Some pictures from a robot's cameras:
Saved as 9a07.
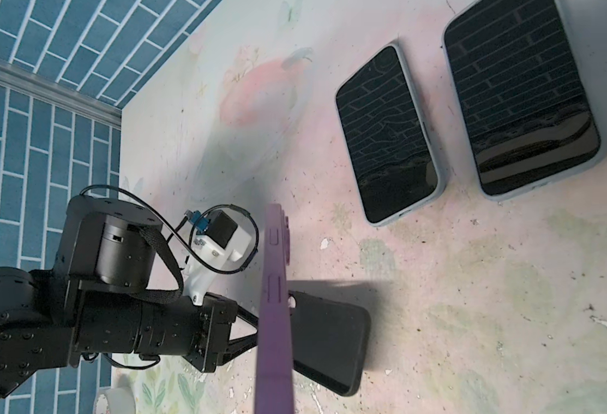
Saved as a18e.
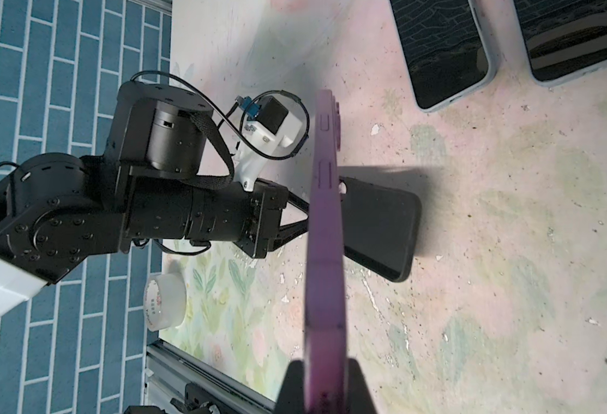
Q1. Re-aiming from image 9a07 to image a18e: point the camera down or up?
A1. down

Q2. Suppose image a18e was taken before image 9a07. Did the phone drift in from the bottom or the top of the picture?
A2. the top

